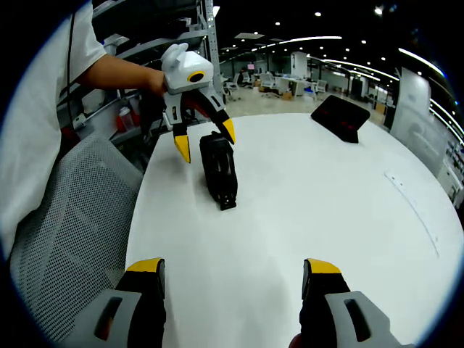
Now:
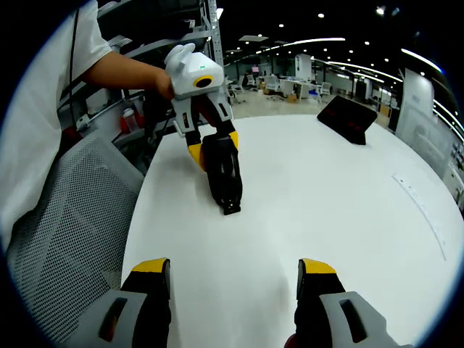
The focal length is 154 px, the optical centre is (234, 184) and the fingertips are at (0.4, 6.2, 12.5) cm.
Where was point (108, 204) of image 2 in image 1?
[108, 203]
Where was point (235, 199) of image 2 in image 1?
[230, 195]
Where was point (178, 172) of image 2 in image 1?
[176, 170]
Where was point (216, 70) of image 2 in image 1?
[208, 66]
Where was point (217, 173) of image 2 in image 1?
[215, 172]
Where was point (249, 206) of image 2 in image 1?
[244, 203]
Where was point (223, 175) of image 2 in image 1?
[219, 173]
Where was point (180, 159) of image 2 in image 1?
[178, 159]
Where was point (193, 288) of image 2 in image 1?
[190, 286]
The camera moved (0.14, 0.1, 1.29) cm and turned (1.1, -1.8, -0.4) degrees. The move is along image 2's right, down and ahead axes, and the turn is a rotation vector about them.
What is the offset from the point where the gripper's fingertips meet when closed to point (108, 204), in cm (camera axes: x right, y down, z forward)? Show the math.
Same point in image 1: (108, 203)
Lens distortion: too large to triangulate
Depth ≈ 20.3 cm
Right of the camera ≈ -22.3 cm
Down from the camera ≈ 3.6 cm
From the fingertips = (right, down, depth) − fingertips = (-22.3, 3.6, 20.3) − (0.4, 6.2, 12.5) = (-22.7, -2.6, 7.8) cm
Between the fingers? no
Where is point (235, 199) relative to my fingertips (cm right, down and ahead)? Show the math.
Same point in image 1: (230, 195)
Lens distortion: small
Corrected for the turn = (230, 195) rotated by (-1.1, 1.8, 0.4) degrees = (235, 198)
Disparity in y = 198 − 199 = -1 px, too small to triangulate
Depth ≈ 20.7 cm
Right of the camera = (x − centre x) × depth ÷ focal length = (235 − 234) × 20.7 ÷ 154 = 0.1 cm
Down from the camera = (y − centre y) × depth ÷ focal length = (199 − 184) × 20.7 ÷ 154 = 2.0 cm
From the fingertips = (right, down, depth) − fingertips = (0.1, 2.0, 20.7) − (0.4, 6.2, 12.5) = (-0.3, -4.2, 8.2) cm
Between the fingers? no
